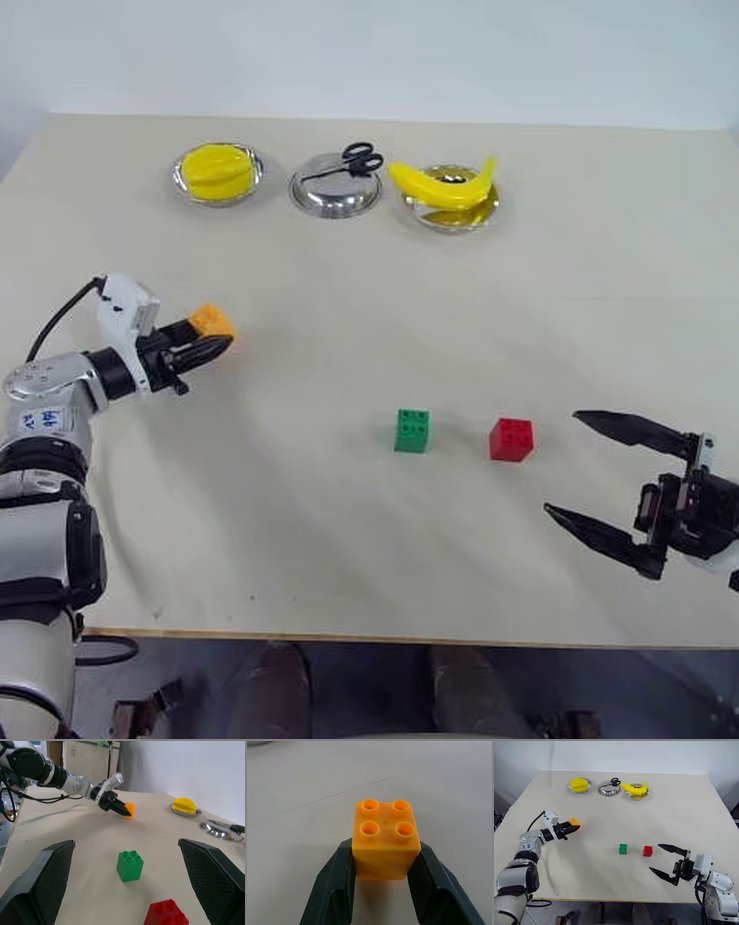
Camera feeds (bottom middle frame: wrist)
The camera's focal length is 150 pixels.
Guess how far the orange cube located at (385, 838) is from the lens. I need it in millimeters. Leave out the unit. 72
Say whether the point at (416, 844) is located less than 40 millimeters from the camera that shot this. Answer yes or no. No
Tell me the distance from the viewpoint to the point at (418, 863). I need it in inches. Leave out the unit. 2.8
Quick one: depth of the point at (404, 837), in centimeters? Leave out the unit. 6.9
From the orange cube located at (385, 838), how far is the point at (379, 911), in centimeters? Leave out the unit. 4.5
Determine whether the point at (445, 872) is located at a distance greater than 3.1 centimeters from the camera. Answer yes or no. Yes
